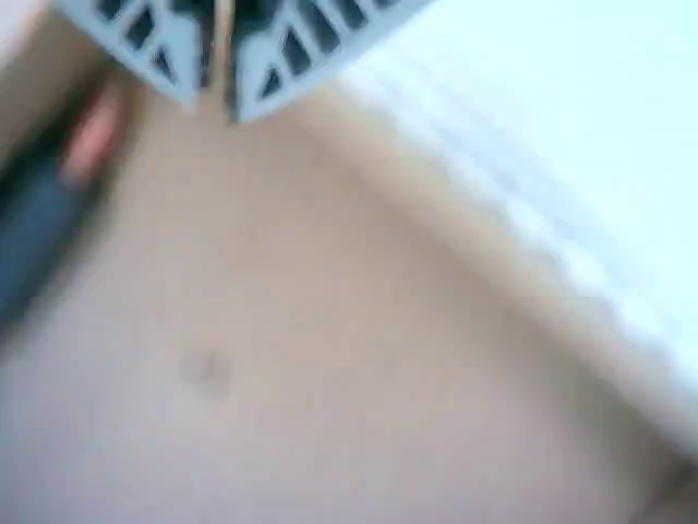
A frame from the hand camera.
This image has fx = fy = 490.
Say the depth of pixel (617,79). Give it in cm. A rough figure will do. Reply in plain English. Along the camera's viewing axis, pixel (617,79) is 23 centimeters out.
